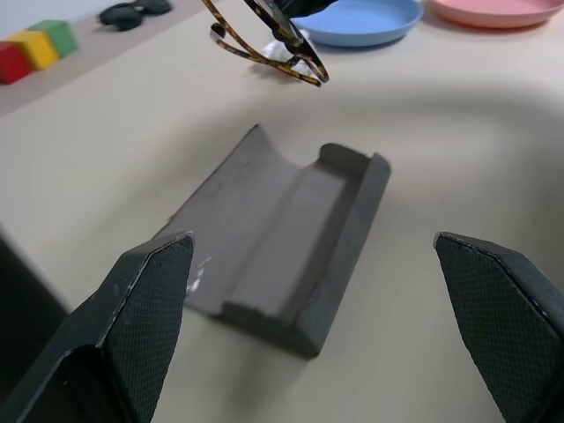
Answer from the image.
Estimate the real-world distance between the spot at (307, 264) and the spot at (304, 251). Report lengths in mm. 11mm
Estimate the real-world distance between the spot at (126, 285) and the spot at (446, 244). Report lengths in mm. 82mm
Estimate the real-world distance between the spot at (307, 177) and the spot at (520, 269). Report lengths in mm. 218mm
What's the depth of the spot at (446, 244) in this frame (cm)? 9.7cm
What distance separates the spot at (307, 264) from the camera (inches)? 8.8in
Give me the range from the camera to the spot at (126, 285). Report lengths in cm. 6.6cm
